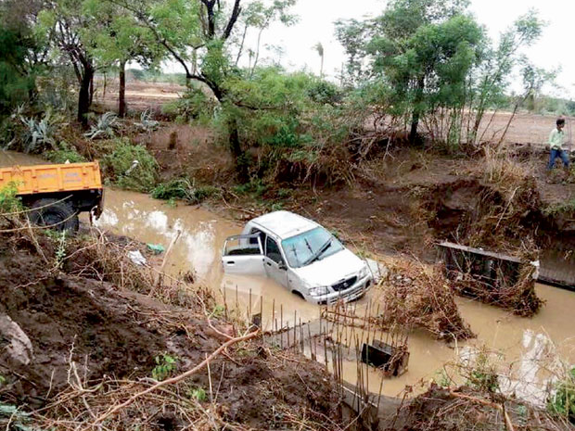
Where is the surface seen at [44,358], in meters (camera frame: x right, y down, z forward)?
(-2.31, 1.35, 4.97)

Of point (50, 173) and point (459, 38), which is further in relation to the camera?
point (459, 38)

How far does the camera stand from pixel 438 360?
28.6 ft

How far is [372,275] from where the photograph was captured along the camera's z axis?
1033 cm

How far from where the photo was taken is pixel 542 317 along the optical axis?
1026 centimetres

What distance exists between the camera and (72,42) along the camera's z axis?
23591 millimetres

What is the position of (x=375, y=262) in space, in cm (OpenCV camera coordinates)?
(193, 104, 1151)

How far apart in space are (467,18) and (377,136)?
4.32 metres

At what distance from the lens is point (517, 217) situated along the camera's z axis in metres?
12.8

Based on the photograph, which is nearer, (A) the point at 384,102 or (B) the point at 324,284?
(B) the point at 324,284

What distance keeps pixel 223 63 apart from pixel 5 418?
13144 mm

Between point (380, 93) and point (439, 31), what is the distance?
2.35 metres

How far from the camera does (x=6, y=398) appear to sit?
438 centimetres

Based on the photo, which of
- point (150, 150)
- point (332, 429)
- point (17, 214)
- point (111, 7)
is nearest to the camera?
point (332, 429)

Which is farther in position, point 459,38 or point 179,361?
point 459,38

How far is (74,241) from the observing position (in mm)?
8559

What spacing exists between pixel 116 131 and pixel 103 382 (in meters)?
20.7

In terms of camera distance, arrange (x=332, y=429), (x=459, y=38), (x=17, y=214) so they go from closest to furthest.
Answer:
(x=332, y=429) < (x=17, y=214) < (x=459, y=38)

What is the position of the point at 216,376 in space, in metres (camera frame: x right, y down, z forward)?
(-0.73, 1.67, 5.44)

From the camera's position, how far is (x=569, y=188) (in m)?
13.2

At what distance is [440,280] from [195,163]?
1306 centimetres

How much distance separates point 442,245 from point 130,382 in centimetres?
779

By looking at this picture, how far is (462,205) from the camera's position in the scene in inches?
545
